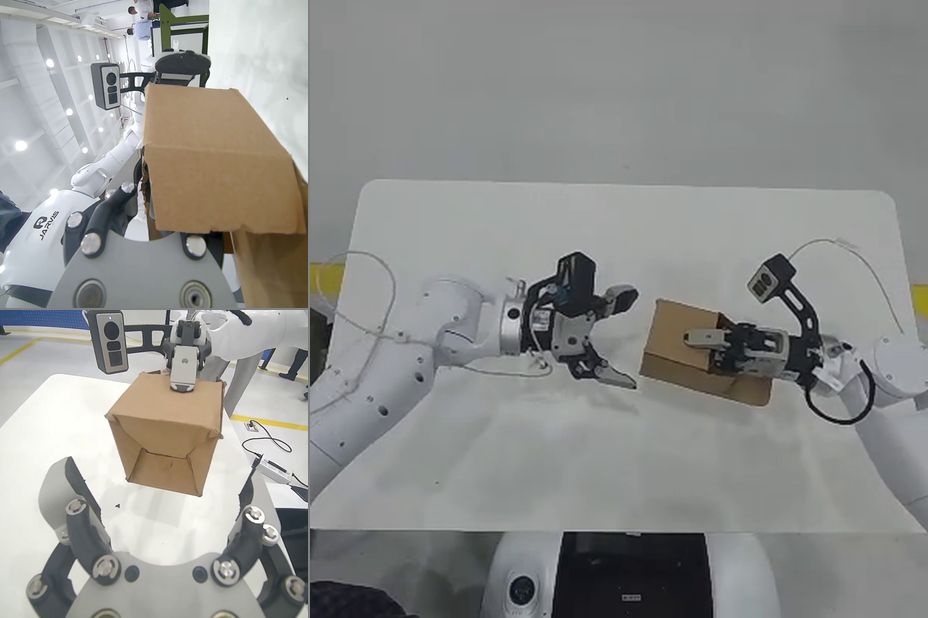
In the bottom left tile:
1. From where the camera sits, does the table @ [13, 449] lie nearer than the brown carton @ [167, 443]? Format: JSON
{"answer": false}
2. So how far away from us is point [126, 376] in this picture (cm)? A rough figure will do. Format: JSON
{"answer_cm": 190}
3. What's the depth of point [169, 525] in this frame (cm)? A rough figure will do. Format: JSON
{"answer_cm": 27}
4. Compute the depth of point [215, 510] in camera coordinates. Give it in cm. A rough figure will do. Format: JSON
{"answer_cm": 30}
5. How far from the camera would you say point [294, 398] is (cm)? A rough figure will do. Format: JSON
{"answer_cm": 202}
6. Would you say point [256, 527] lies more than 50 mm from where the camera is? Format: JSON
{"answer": true}
